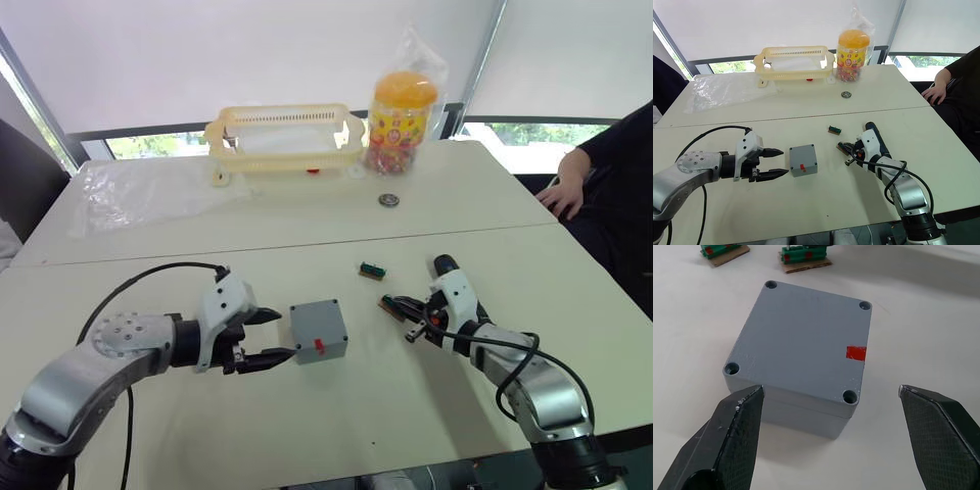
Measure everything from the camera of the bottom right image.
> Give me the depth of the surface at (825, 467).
15.9 centimeters
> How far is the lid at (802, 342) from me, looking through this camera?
14.3 centimeters
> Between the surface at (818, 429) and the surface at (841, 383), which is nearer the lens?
the surface at (841, 383)
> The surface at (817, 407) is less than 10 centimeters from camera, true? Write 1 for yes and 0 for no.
0
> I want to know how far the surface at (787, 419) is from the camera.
15.8 centimeters
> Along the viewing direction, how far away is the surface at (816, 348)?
14.2 centimeters
